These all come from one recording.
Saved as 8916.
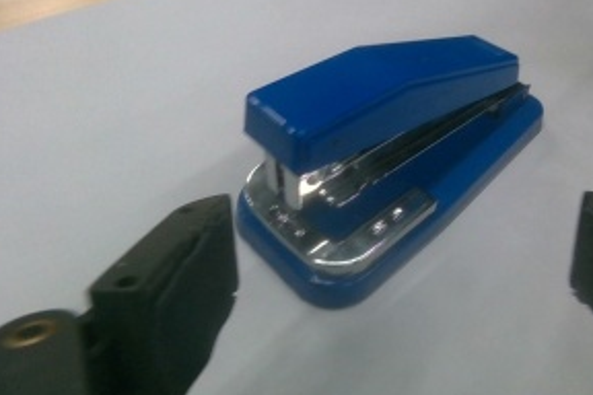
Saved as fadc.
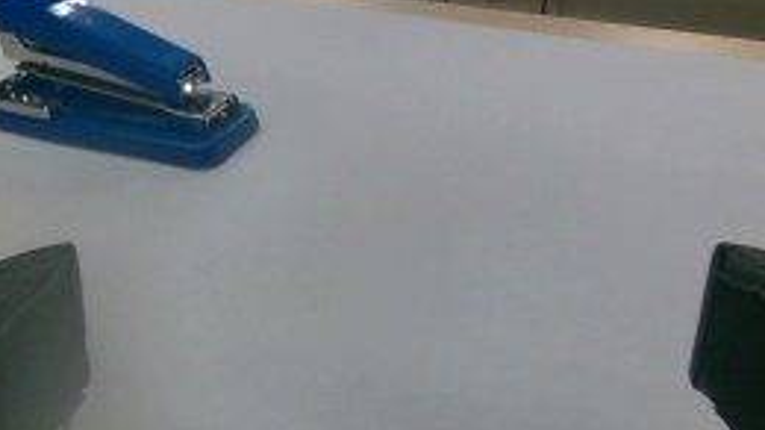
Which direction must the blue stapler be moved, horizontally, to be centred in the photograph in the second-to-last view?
left
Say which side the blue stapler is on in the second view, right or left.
left
